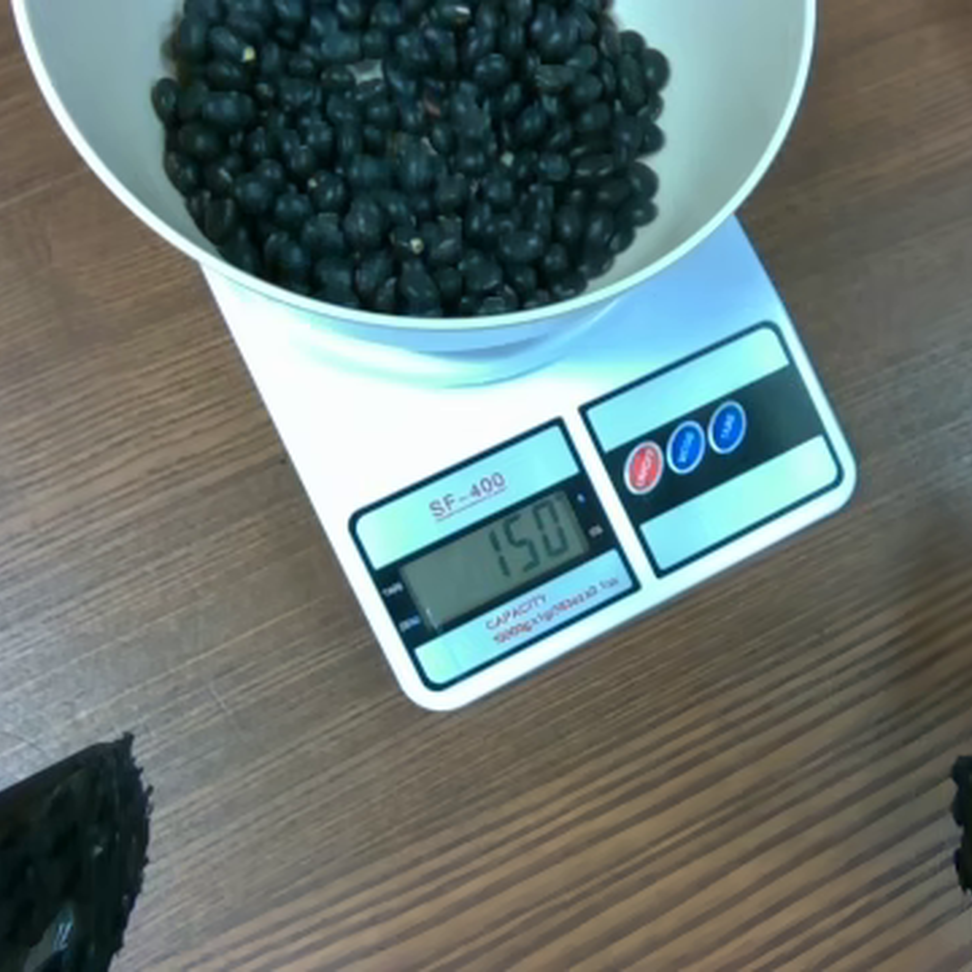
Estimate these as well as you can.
1. Question for the scene: gripper goes 9cm ahead in its facing direction — is the bean-filled bowl @ (746, 163) still beyond it? Answer yes or no.
Yes
2. What's the left-right and up-down distance between where the gripper is pointing and the bean-filled bowl @ (746, 163)? Round it.
Right: 4cm, up: 5cm
